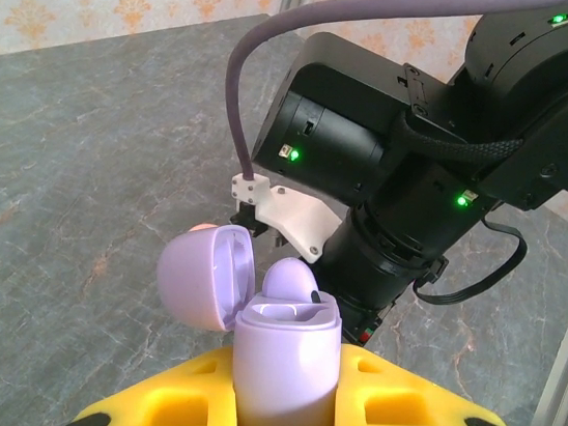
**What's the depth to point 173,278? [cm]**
7.6

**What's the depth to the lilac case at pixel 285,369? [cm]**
6.7

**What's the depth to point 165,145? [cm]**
47.9

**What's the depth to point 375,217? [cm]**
22.5

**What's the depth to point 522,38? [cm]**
15.9

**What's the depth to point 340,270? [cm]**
24.8

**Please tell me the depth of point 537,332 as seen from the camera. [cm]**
44.2

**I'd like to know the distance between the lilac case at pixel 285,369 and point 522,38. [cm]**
16.1

